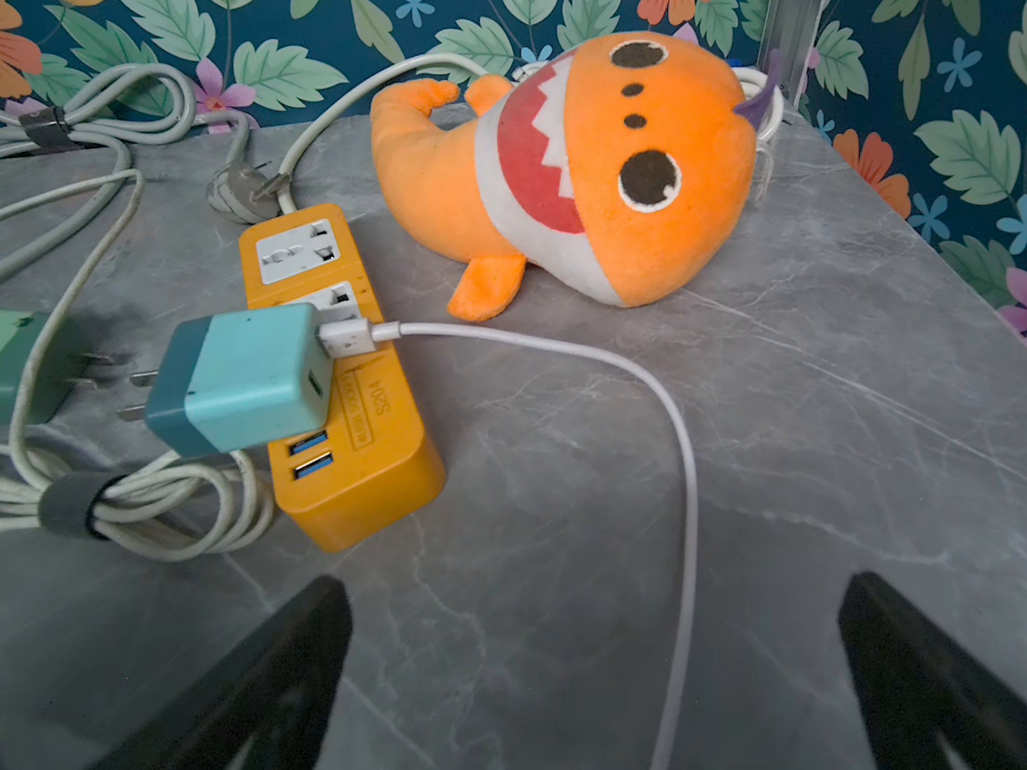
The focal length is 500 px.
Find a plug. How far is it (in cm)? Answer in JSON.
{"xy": [242, 376], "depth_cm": 15.9}
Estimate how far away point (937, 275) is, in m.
0.27
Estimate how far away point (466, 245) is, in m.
0.23
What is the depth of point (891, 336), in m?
0.24
